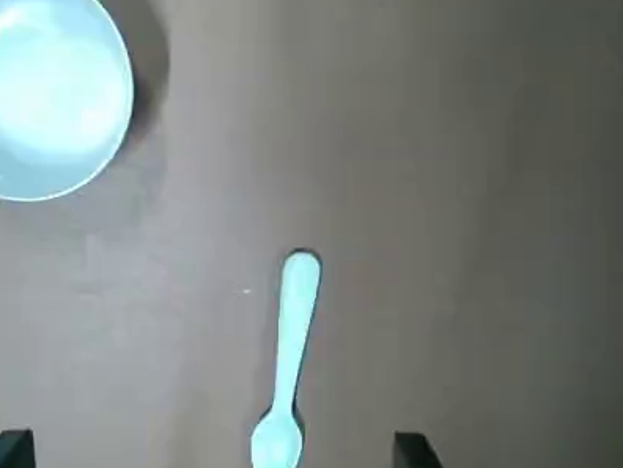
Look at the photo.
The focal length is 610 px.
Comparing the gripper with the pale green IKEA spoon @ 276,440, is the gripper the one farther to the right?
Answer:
no
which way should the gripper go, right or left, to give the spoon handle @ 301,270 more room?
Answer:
left
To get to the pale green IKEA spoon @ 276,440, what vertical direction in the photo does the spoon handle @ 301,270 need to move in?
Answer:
down
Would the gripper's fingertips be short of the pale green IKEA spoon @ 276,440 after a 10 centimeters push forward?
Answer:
yes
